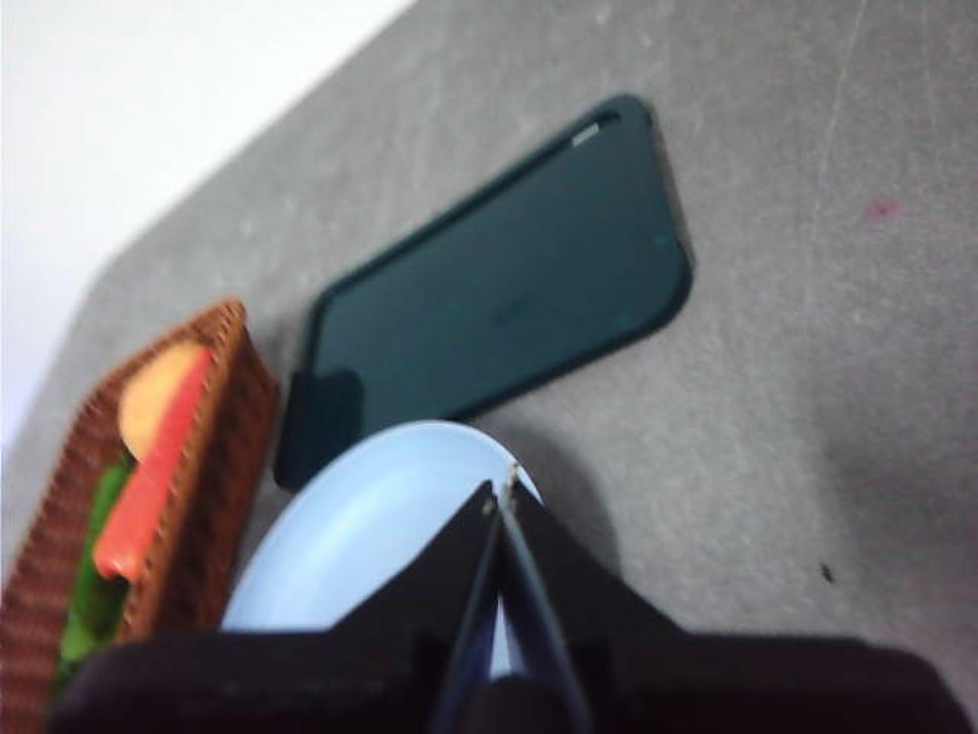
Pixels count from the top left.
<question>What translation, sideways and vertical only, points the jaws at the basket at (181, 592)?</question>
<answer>left 6.4 inches, down 6.4 inches</answer>
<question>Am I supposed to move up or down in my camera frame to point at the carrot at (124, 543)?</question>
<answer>down</answer>
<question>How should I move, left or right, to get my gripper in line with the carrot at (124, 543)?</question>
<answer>left</answer>
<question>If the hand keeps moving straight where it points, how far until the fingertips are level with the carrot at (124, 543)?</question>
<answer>about 7.4 inches</answer>
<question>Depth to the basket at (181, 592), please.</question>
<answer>about 13.8 inches</answer>
